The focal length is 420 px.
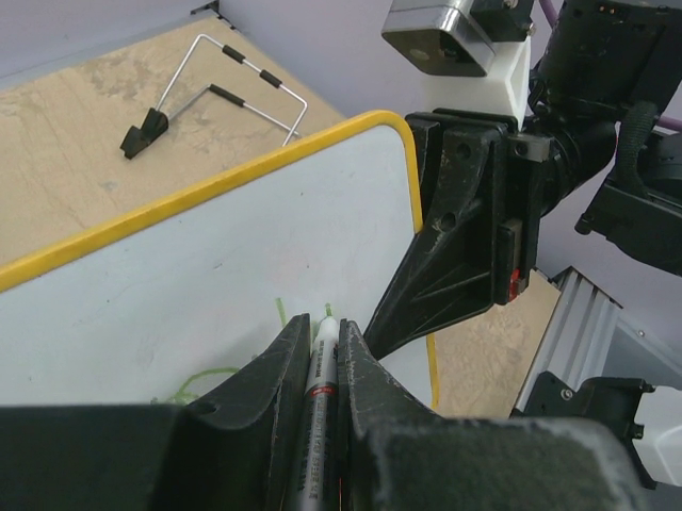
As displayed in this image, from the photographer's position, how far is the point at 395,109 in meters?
0.645

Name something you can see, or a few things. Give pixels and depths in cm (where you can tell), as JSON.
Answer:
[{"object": "whiteboard", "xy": [213, 267], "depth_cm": 14.2}, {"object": "marker", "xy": [319, 399]}]

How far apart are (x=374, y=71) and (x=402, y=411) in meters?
0.636

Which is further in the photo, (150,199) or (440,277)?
(150,199)

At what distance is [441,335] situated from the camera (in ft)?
1.679

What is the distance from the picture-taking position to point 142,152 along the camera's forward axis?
50.0 centimetres

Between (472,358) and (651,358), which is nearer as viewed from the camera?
(472,358)

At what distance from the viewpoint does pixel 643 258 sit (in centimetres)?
23.0

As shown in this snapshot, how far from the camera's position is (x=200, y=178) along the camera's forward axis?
1.668 feet

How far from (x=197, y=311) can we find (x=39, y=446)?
11.1 centimetres

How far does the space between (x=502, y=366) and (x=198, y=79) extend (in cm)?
56.9

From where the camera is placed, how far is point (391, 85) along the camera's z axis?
62.5 centimetres

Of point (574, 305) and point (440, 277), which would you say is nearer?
point (440, 277)

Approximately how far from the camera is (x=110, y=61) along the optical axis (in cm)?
55.8

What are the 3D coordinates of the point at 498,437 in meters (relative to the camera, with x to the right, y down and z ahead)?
(0.013, 0.016, 0.036)

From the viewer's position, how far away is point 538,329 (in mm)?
568

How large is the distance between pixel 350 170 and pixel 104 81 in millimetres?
525

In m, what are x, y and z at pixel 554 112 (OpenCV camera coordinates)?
(0.116, -0.082, 0.231)
